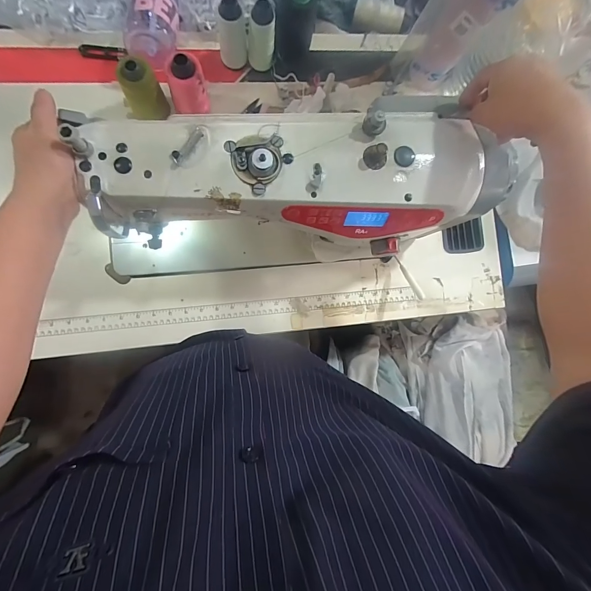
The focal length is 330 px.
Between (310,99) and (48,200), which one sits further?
(310,99)

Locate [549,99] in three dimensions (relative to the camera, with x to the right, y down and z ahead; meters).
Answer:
(0.224, -0.173, 0.291)

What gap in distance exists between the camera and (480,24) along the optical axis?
46.5 centimetres

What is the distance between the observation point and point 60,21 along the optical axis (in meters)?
0.492

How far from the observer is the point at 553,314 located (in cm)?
29.3

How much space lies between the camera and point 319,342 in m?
0.848

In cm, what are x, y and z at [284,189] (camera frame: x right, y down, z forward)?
(-1.3, -11.6, 35.8)

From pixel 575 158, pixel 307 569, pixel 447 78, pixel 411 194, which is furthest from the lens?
pixel 447 78

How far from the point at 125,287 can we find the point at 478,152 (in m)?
0.532

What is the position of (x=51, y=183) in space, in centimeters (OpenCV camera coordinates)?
(-22.4, -10.3, 30.2)

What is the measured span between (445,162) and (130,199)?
0.352 meters

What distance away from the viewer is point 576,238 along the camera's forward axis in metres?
0.275

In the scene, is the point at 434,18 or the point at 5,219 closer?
the point at 5,219

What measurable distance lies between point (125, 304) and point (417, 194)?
1.498 feet

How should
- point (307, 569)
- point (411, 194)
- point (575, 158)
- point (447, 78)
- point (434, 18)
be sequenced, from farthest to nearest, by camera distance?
point (447, 78) → point (434, 18) → point (411, 194) → point (575, 158) → point (307, 569)

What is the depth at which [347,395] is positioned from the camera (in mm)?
300

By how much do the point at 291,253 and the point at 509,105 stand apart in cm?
34.4

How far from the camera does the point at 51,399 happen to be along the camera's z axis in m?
1.039

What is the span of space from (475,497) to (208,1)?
2.426 feet

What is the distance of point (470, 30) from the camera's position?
18.80 inches

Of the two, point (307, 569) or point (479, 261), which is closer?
point (307, 569)

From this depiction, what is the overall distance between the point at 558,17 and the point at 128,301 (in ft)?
2.304

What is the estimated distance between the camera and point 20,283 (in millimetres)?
277
